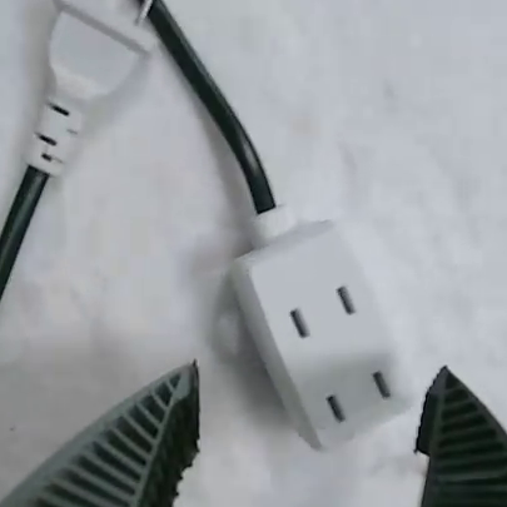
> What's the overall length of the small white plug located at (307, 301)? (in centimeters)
Estimated 4.8 centimeters.
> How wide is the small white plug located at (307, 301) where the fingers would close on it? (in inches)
Just about 1.1 inches.
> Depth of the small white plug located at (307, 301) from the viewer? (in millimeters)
It's 125 millimeters away.
